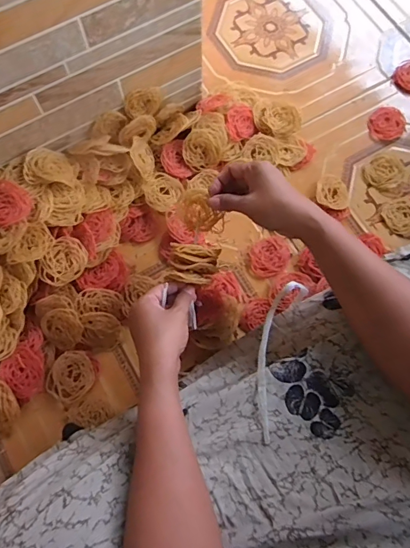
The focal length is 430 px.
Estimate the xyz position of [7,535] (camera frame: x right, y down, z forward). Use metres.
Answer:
(-0.164, 0.218, 0.355)

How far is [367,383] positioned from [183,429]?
20.4 cm

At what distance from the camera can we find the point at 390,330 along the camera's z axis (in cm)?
41.8

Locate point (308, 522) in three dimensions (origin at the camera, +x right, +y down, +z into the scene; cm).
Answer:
(9.8, 23.4, 40.3)

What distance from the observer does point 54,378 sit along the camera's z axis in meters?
0.565

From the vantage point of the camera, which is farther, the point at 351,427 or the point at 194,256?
the point at 194,256

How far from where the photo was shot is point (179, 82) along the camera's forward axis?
0.623 m

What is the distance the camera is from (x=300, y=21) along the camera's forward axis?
0.775 m

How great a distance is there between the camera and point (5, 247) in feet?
1.782

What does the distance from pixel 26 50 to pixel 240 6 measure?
49.3cm

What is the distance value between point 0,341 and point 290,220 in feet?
1.308

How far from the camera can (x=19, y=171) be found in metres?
0.563

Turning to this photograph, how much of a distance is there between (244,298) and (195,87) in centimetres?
33.4

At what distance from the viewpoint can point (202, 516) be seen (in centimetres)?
37.0

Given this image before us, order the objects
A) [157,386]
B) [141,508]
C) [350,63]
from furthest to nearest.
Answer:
[350,63] > [157,386] > [141,508]

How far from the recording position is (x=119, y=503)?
1.273ft

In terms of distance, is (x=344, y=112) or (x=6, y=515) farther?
(x=344, y=112)

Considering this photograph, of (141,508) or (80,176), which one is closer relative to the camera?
(141,508)

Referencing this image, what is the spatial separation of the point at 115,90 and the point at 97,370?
38.0 centimetres

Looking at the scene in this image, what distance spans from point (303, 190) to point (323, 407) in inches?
13.48

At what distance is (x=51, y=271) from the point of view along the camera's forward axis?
1.837 ft

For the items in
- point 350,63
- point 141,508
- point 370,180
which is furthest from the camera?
point 350,63

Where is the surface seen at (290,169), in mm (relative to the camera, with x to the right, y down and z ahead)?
(134, -164, 668)
